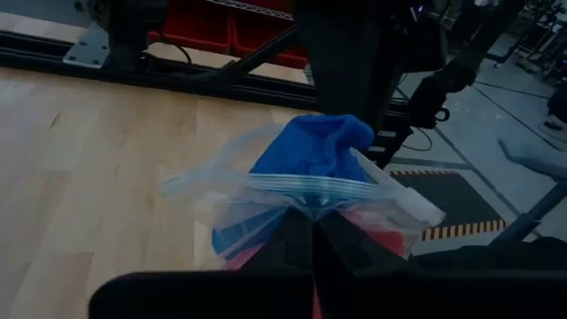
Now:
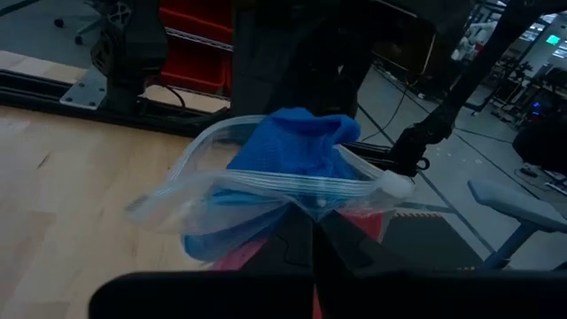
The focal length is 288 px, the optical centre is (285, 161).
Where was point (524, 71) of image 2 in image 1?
[557, 14]
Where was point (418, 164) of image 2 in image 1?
[437, 115]
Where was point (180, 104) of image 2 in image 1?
[186, 59]
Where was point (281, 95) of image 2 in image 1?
moved
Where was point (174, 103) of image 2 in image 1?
[180, 59]
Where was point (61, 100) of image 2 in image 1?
[64, 59]
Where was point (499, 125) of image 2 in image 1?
[523, 77]
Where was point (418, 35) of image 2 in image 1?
moved
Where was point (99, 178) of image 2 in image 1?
[111, 137]
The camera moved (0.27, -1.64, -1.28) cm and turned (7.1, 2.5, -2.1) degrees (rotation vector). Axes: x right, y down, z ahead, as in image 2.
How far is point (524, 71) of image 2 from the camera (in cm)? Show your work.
Same point in image 1: (557, 14)
Lens distortion: small
Corrected for the turn = (557, 14) rotated by (-7.1, -2.5, 2.1) degrees = (526, 70)
Parallax in x = 526 − 524 = 2 px, too small to triangulate
Depth ≈ 462.6 cm
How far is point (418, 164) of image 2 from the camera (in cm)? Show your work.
Same point in image 1: (437, 115)
Lens distortion: small
Corrected for the turn = (437, 115) rotated by (-7.1, -2.5, 2.1) degrees = (421, 157)
Parallax in y = 157 − 164 = -7 px, too small to triangulate
Depth ≈ 73.1 cm
